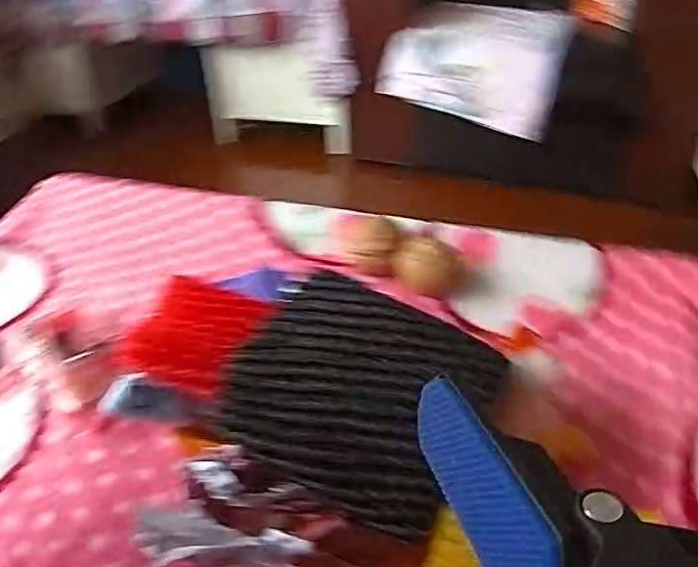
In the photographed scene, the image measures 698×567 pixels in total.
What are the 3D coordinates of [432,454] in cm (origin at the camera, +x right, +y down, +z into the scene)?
(1.8, 3.4, 11.9)

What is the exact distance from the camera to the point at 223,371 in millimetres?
236

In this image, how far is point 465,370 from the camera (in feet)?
0.725

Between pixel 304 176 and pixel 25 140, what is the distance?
111.1cm

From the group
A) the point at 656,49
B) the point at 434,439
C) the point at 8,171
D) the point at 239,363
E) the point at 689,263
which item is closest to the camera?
the point at 434,439

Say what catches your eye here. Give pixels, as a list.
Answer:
- crumpled foil wrapper (231, 526)

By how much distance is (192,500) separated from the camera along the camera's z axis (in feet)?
0.727

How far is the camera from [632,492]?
0.805 ft

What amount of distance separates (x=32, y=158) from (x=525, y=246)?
185.9 cm

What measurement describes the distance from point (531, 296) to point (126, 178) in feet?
4.971

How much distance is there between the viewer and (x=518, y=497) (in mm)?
88

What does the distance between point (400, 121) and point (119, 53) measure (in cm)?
111.0

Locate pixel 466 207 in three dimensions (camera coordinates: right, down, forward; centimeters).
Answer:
(28.6, -17.3, 142.3)

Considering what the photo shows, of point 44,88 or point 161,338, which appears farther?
point 44,88

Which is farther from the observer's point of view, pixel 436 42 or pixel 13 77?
pixel 13 77

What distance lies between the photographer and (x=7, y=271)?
0.387 meters

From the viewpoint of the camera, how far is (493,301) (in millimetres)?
361

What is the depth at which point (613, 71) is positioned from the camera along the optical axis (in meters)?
1.225
